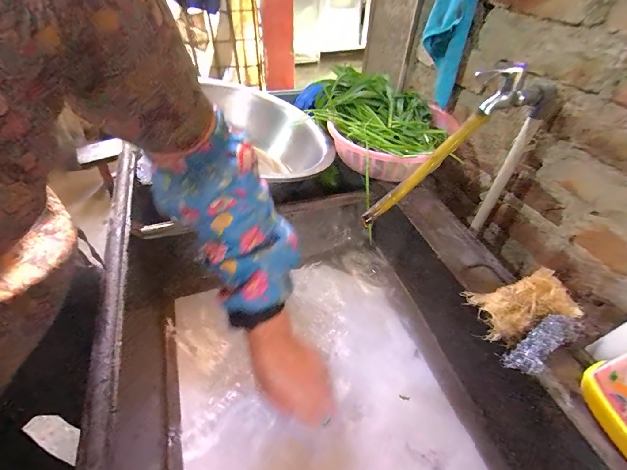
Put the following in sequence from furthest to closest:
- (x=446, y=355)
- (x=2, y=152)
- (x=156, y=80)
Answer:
(x=446, y=355) > (x=156, y=80) > (x=2, y=152)

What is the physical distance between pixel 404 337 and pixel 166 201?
0.44 m

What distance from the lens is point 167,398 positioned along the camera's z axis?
453mm

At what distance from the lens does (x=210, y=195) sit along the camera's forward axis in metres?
0.29

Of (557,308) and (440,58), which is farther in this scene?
(440,58)

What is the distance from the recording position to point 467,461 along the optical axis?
0.43 m

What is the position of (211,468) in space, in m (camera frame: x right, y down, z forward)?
(-0.136, 0.312, 0.411)

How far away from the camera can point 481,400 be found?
1.484 feet

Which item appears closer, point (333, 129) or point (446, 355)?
point (446, 355)

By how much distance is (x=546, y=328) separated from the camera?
359mm

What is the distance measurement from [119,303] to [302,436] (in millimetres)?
310

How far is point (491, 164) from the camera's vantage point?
0.61m

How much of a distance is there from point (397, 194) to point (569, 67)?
0.32 meters

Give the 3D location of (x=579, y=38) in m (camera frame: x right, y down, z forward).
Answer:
(0.390, -0.289, 0.450)

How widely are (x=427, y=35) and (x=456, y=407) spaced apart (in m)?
0.69

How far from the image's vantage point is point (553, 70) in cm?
48.2

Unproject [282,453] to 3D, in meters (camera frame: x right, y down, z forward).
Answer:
(-0.043, 0.304, 0.427)

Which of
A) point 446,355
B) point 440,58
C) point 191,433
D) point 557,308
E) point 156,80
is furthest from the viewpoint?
point 440,58

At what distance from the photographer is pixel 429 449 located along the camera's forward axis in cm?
43.7

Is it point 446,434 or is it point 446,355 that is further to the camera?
point 446,355

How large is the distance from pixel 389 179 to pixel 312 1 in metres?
2.25

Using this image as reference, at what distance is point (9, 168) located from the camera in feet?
0.49

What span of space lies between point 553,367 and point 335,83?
629 millimetres
